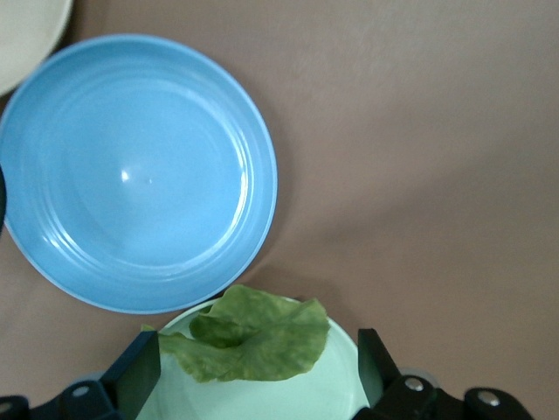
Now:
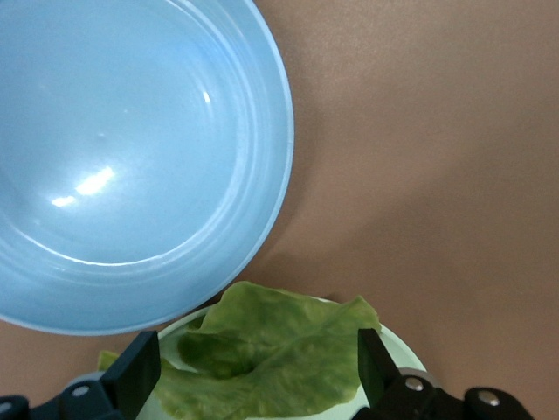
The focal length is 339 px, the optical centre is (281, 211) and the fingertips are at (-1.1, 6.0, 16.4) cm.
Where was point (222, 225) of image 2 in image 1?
[226, 244]
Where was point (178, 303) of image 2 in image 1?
[194, 295]
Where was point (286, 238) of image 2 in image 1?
[270, 255]
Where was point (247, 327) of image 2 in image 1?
[239, 315]
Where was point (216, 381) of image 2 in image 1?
[216, 349]
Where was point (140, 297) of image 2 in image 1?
[167, 291]
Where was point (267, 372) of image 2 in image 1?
[250, 347]
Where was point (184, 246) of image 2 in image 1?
[199, 257]
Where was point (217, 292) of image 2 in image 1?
[221, 290]
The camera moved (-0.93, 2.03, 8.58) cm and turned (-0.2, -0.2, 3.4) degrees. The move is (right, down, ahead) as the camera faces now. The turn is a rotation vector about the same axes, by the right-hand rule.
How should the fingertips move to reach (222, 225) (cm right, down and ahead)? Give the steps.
In image 1: (226, 244)
Lens distortion: small
Without the rotation = (226, 244) rotated by (0.2, 0.2, -3.4) degrees = (229, 246)
Shift in y = 246 - 225 = 21 px
Pixels from centre = 246 - 211 = 35 px
Depth = (focal length * move down - pixels from centre * move ahead) / shift = (339 * 2.03 - 35 * 8.58) / 21 = (688.17 - 300.3) / 21 = 387.87 / 21 = 18.5 cm
Right of the camera = (x - centre x) * depth / focal length = (222 - 281) * 18.5 / 339 = -3.2 cm
Down from the camera = (y - centre y) * depth / focal length = (225 - 211) * 18.5 / 339 = 0.8 cm
From the fingertips = (right, down, depth) - fingertips = (-3.2, 0.8, 18.5) - (-1.1, 6.0, 16.4) = (-2.1, -5.2, 2.1) cm
Would closing now pinch that exact spot? no
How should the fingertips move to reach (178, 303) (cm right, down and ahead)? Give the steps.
In image 1: (194, 295)
Lens distortion: small
Without the rotation = (194, 295) rotated by (0.2, 0.2, -3.4) degrees = (200, 299)
Shift in x = 200 - 178 = 22 px
Pixels from centre = 200 - 281 = -81 px
Depth = (focal length * move right - pixels from centre * move ahead) / shift = (339 * (-0.93) - (-81) * 8.58) / 22 = (-315.27 - (-694.98)) / 22 = 379.71 / 22 = 17.3 cm
Right of the camera = (x - centre x) * depth / focal length = (178 - 281) * 17.3 / 339 = -5.3 cm
Down from the camera = (y - centre y) * depth / focal length = (303 - 211) * 17.3 / 339 = 4.7 cm
From the fingertips = (right, down, depth) - fingertips = (-5.3, 4.7, 17.3) - (-1.1, 6.0, 16.4) = (-4.2, -1.3, 0.9) cm
Would closing now pinch that exact spot? maybe
